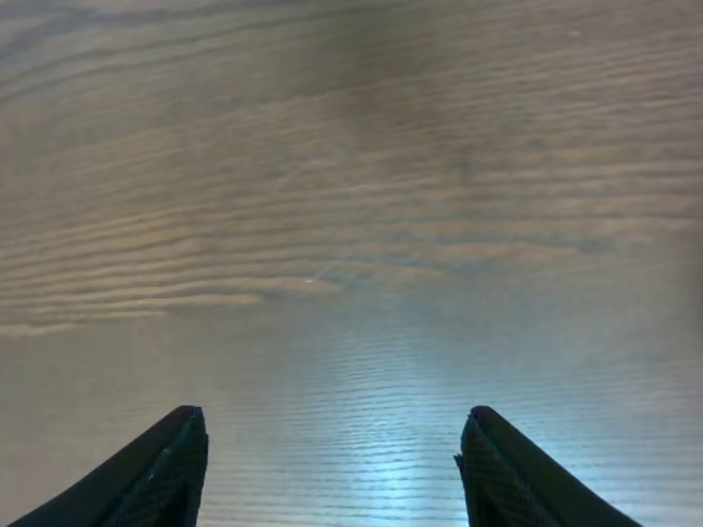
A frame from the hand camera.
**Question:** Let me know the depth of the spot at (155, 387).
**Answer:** ~14.4 in

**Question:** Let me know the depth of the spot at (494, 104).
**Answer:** ~12.9 in

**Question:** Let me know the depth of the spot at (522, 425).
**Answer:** ~13.0 in

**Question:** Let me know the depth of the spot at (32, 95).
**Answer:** ~14.7 in

